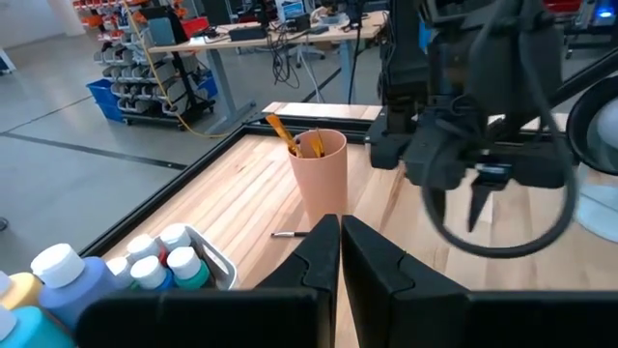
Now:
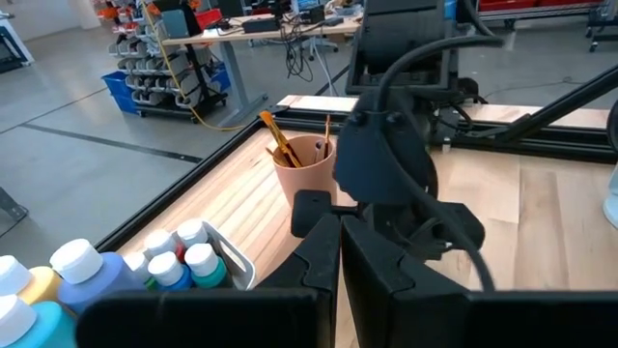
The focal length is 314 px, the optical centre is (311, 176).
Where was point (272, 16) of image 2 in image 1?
[259, 25]
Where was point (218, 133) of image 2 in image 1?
[206, 141]
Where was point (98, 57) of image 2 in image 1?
[83, 65]
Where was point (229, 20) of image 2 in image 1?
[216, 28]
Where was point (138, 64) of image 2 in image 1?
[124, 72]
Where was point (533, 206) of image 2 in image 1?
[505, 206]
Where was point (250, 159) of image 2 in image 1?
[235, 165]
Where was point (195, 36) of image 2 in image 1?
[182, 44]
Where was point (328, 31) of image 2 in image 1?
[314, 39]
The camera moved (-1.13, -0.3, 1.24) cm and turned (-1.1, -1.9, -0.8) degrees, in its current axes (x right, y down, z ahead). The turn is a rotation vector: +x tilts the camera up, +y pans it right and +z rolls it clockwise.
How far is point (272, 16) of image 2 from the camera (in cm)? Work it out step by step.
In image 1: (259, 25)
Lens distortion: small
Without the rotation = (259, 25) rotated by (1.1, 1.9, 0.8) degrees = (271, 18)
Parallax in y = 18 - 16 = 2 px, too small to triangulate
Estimated depth: about 218.6 cm
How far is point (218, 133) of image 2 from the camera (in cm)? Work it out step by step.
In image 1: (206, 141)
Lens distortion: small
Without the rotation = (206, 141) rotated by (1.1, 1.9, 0.8) degrees = (218, 134)
Parallax in y = 134 - 133 = 1 px, too small to triangulate
Estimated depth: about 284.7 cm
